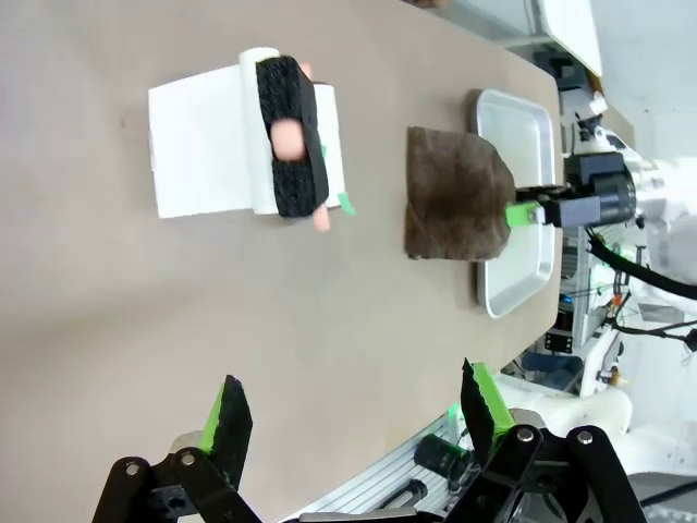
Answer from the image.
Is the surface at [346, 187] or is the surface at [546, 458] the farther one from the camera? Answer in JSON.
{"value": "surface at [346, 187]"}

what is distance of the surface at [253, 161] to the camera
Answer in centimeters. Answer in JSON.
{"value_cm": 23.8}

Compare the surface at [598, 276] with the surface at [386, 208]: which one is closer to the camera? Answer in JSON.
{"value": "surface at [386, 208]"}

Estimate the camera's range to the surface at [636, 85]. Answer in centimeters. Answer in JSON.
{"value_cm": 282.2}

